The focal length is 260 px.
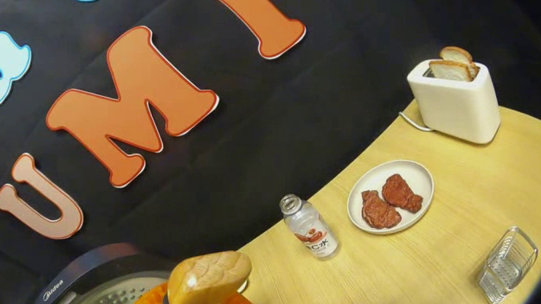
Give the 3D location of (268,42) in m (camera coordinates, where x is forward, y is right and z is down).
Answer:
(0.570, 0.013, -0.296)

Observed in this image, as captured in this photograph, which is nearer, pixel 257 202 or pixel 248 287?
pixel 248 287

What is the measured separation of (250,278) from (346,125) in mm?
519

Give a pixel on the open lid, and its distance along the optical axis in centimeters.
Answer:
[93, 300], 16.4 centimeters

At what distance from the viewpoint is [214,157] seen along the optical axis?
62.4 cm

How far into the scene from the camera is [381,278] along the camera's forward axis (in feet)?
1.28

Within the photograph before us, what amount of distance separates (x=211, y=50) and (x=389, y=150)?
53.5 centimetres

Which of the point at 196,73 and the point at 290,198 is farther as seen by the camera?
the point at 196,73

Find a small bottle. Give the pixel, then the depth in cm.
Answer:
(310, 228), 45.0 cm

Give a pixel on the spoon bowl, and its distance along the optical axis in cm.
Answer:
(207, 280), 9.0 cm

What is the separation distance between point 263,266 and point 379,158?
0.44 m

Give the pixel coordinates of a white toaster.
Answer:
[455, 100]

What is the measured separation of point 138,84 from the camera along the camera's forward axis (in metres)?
0.51

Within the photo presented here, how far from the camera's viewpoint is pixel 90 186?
55.0 centimetres

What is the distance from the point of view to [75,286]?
0.478ft

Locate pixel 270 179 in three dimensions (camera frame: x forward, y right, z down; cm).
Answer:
(68.6, 0.3, 8.3)

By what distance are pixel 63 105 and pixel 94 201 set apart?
0.31 meters

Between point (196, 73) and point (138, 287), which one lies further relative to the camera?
point (196, 73)

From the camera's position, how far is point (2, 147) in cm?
41.2

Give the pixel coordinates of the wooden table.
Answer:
[393, 288]

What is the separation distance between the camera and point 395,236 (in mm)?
449

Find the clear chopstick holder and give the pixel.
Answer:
(506,266)

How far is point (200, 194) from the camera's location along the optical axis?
2.122 ft
